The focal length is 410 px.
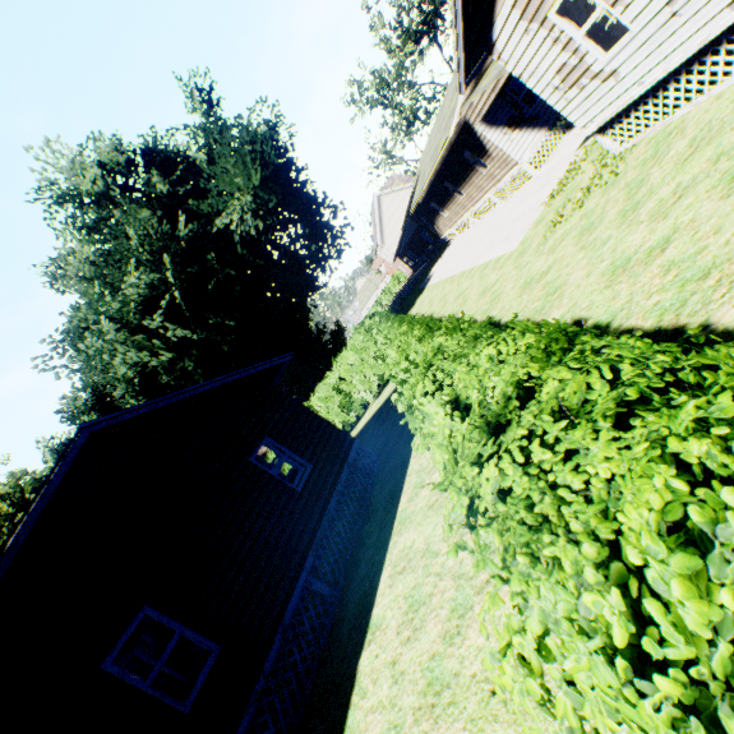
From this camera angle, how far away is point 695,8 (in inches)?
266

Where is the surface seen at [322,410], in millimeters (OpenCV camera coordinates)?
(-2375, 2370, 22086)

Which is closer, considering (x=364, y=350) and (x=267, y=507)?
(x=267, y=507)

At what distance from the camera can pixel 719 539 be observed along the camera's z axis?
38.8 inches

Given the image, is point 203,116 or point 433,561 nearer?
point 433,561

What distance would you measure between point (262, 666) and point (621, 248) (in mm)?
10305

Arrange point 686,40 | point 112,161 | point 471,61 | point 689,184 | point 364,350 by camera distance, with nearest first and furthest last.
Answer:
point 689,184
point 686,40
point 471,61
point 364,350
point 112,161

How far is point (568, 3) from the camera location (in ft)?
33.6

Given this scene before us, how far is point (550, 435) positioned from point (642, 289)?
545 cm

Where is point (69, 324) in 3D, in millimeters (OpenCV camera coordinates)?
(-16692, -2339, 23440)

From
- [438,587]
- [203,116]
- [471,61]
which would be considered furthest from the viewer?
[203,116]

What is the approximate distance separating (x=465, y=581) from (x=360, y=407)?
53.1 ft

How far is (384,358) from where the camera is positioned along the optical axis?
33.8 ft

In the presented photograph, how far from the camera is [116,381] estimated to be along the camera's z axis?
28.4m

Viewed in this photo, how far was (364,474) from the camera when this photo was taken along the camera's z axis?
42.2 ft

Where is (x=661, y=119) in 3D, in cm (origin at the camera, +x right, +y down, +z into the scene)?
(663, -555, 908)

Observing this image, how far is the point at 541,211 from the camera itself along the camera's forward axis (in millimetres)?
14518

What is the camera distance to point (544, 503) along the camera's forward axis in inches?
71.5

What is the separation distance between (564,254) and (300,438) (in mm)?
8755

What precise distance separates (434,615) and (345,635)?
10.3ft

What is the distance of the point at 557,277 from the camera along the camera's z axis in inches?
370

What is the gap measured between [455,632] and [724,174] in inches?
299

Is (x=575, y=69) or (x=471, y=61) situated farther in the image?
(x=471, y=61)
